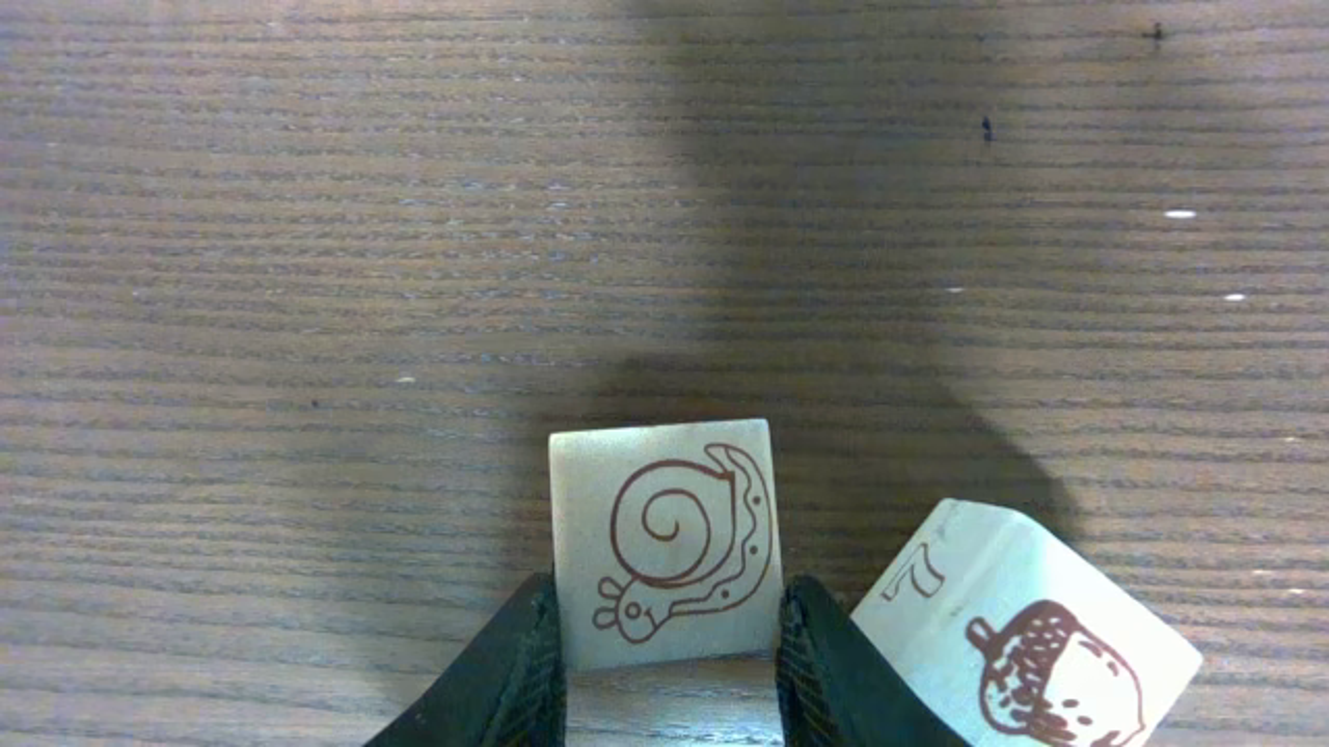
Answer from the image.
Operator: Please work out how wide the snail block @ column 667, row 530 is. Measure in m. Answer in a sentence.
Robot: The true width of the snail block @ column 667, row 530 is 0.029 m.
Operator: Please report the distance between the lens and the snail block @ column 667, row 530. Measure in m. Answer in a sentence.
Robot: The distance from the camera to the snail block @ column 667, row 530 comes out to 0.088 m.
